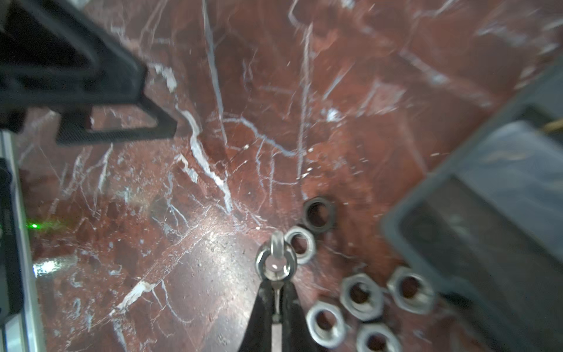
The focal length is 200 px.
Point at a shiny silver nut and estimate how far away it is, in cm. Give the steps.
Location: (366, 309)
Opposite edges: (349, 311), (375, 283)
Span in pixels = sqrt((375 - 349)^2 + (311 - 283)^2) = 38 px
Physical span ≈ 2.4 cm
Distance = focal length * physical span / span in pixels = 200 * 2.4 / 38 = 12.6 cm
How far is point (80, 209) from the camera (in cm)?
21.9
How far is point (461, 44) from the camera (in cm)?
15.2
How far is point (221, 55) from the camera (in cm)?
21.1
